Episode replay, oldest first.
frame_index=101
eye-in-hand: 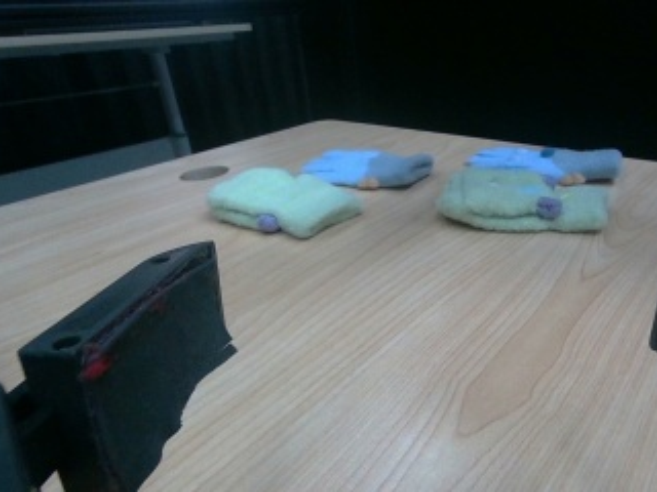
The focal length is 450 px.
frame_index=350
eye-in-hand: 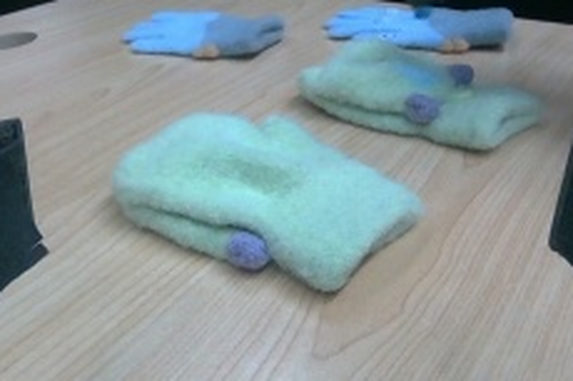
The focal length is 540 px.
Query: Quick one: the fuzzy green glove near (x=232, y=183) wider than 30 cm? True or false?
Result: False
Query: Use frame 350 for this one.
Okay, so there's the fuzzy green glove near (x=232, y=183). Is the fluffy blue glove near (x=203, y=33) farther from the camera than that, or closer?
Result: farther
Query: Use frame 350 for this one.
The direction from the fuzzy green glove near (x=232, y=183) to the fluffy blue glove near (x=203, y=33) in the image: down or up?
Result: up
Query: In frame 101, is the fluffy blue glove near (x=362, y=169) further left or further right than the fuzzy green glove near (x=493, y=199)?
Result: left
